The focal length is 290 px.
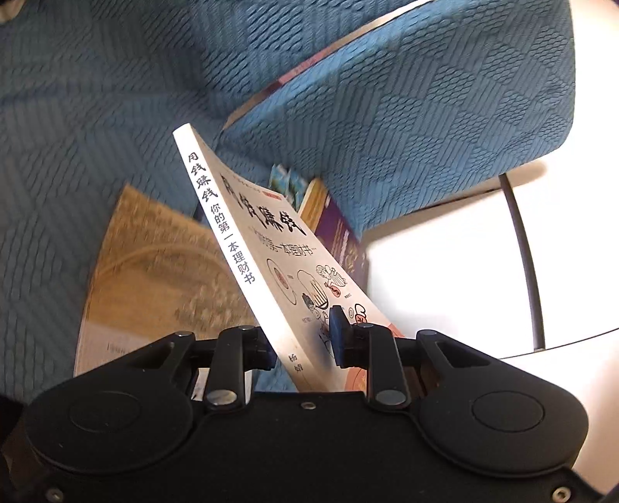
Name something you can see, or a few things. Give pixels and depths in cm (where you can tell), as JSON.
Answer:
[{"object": "blue sofa seat", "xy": [58, 174]}, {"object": "white paperback", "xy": [271, 252]}, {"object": "tan-covered book", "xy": [155, 263], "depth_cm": 25.0}, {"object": "dark metal leg", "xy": [526, 252], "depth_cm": 49.7}]

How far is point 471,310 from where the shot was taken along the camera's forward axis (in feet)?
1.759

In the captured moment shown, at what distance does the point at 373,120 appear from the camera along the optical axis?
0.383 metres

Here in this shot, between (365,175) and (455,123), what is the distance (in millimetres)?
186

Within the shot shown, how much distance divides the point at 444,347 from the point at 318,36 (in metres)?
0.341

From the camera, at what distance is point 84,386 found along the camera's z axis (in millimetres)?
51

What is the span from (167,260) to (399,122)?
0.352 metres

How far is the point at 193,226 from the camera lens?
30.1 centimetres

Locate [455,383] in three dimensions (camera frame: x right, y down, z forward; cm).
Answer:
(3.6, 3.4, 6.1)

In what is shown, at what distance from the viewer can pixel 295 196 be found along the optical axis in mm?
486

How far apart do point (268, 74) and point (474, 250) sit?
533 mm

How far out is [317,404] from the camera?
6.0cm

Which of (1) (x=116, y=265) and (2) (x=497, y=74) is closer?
(1) (x=116, y=265)

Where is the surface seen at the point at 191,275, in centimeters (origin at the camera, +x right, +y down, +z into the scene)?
(-12.0, 3.0, 27.9)

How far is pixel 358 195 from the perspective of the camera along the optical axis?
1.793 ft

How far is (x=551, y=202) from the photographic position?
19.10 inches

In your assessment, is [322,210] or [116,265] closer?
[116,265]

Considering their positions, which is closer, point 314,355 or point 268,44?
point 314,355
